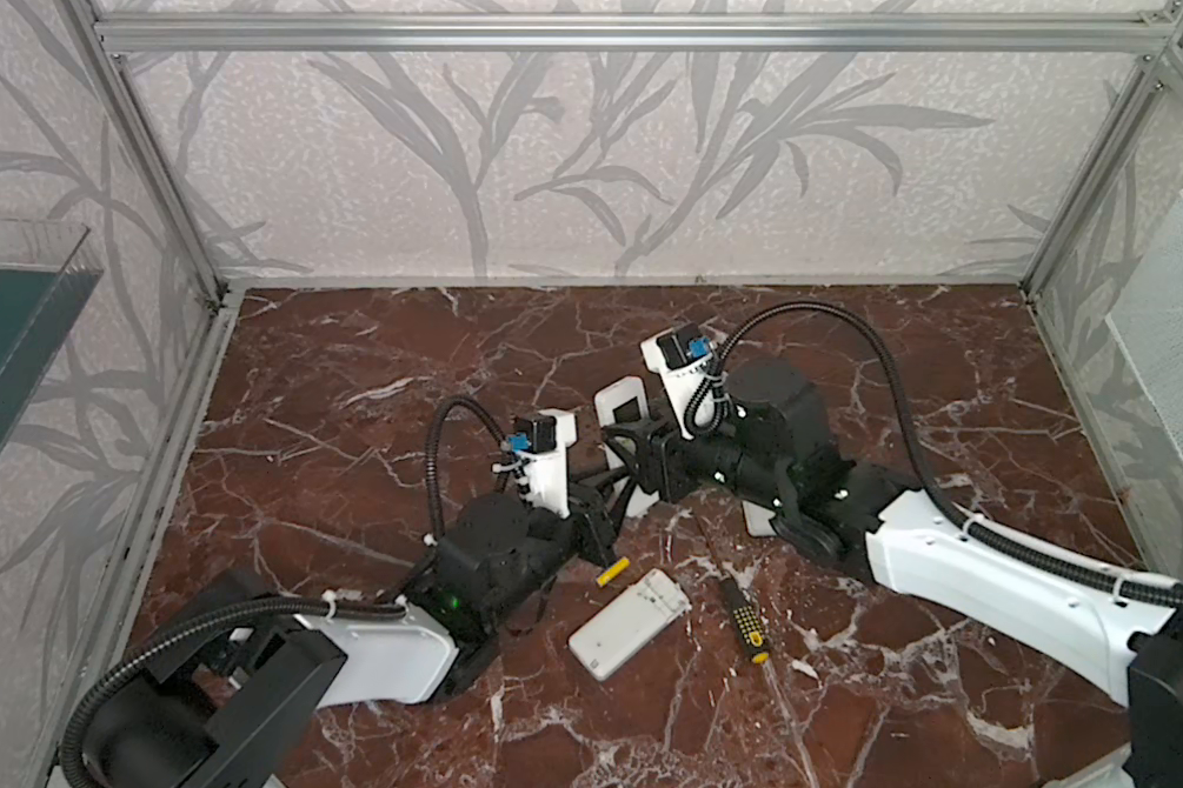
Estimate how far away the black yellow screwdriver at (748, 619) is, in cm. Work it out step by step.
Real size ≈ 9.9 cm
Edges: (729, 575), (767, 663)
Apparent size = √((767 - 729)² + (663 - 575)²) = 96 px
Focal length ≈ 870 px
Distance = focal length · real size / apparent size = 870 · 9.9 / 96 = 89.7 cm
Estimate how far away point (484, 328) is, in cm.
120.2
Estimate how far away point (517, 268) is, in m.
1.275
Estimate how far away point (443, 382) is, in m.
1.144
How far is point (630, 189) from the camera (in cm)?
117.9
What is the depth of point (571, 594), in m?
0.949
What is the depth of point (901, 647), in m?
0.910
